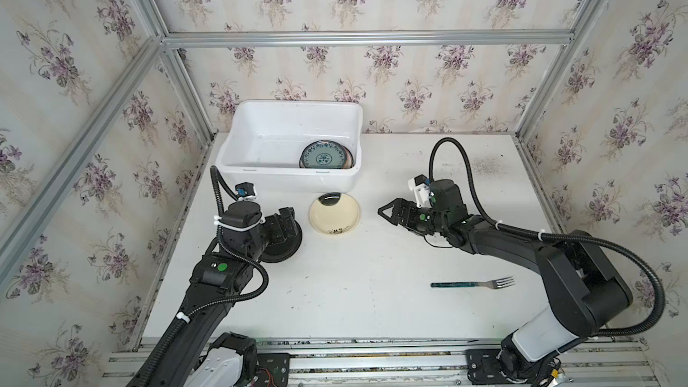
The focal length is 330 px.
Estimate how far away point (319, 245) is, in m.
0.952
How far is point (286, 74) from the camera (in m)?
1.133
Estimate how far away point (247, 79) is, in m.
1.132
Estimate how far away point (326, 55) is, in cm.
108.3
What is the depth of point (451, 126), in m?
1.279
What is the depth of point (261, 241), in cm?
66.1
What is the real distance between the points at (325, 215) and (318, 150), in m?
0.242
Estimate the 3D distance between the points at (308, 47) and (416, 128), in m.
0.500
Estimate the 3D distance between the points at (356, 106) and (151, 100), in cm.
60.8
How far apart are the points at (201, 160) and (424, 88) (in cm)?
84.8
